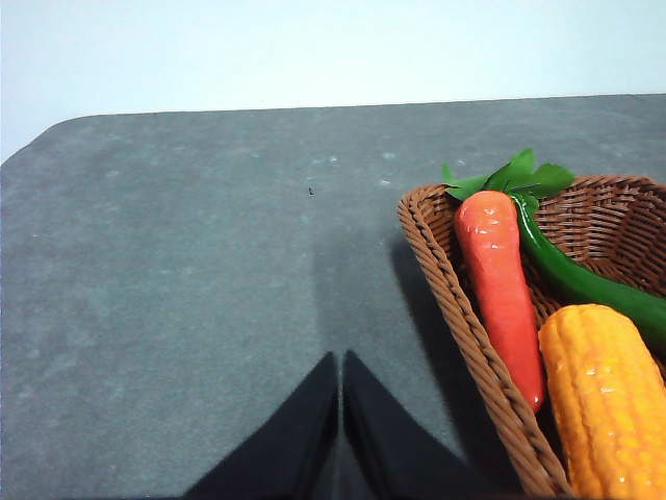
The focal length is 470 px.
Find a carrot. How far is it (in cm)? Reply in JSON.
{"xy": [486, 218], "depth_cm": 29.5}
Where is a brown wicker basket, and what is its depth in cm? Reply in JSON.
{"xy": [607, 221], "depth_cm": 35.0}
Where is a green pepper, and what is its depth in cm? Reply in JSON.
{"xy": [577, 285], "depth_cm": 29.1}
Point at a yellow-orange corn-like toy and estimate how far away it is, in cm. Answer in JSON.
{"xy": [607, 390], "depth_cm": 19.1}
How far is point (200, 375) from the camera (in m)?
0.28
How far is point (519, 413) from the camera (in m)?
0.18
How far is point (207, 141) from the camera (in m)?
0.61
